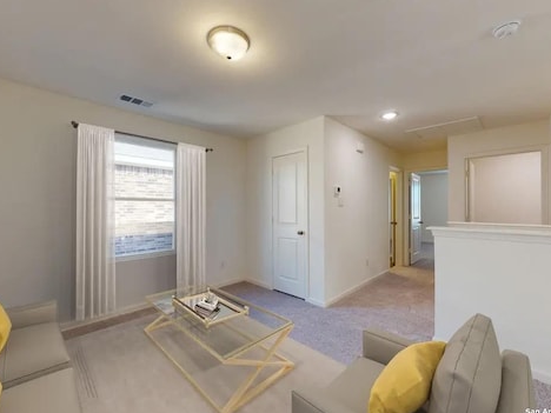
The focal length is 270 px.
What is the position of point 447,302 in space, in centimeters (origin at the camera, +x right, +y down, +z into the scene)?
(156, 87, 248)

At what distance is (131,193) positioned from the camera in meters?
3.43

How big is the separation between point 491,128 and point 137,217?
5.19 metres

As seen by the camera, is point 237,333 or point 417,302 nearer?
point 237,333

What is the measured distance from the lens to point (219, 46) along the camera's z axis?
1889 millimetres

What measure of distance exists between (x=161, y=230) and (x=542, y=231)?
13.5 feet

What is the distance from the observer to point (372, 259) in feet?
15.8

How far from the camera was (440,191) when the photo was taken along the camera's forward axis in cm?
851

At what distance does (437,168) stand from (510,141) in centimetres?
153

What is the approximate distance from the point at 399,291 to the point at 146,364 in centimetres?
355

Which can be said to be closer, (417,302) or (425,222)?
(417,302)

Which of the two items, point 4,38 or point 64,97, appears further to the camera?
point 64,97

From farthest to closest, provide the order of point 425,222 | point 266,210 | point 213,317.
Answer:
point 425,222 → point 266,210 → point 213,317

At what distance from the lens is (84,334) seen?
2.74m

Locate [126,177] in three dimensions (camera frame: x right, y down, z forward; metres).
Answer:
(-1.85, -0.37, 3.39)

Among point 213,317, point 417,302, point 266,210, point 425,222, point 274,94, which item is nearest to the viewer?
point 213,317

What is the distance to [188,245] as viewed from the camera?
377 centimetres

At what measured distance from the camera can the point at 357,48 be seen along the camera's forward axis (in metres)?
2.06

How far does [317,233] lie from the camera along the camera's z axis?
146 inches

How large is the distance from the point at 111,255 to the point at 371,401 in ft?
10.0

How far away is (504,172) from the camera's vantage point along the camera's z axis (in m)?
5.20

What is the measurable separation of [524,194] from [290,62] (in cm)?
530

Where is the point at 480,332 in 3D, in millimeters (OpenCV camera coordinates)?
(840, 515, 1121)
